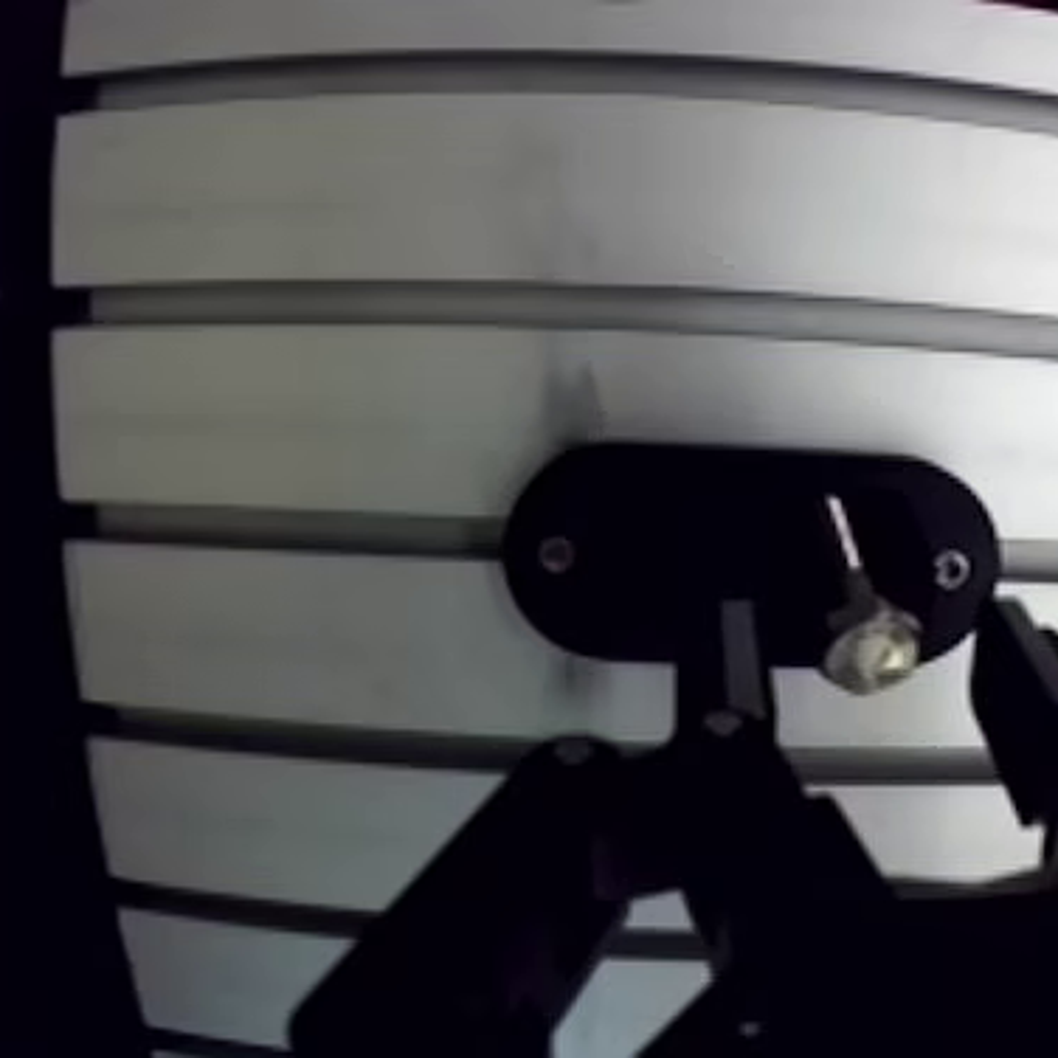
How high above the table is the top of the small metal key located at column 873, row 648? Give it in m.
Its top is 0.053 m up.
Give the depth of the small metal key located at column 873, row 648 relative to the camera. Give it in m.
It's 0.181 m away.
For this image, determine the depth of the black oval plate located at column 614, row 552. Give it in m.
Somewhere near 0.217 m.
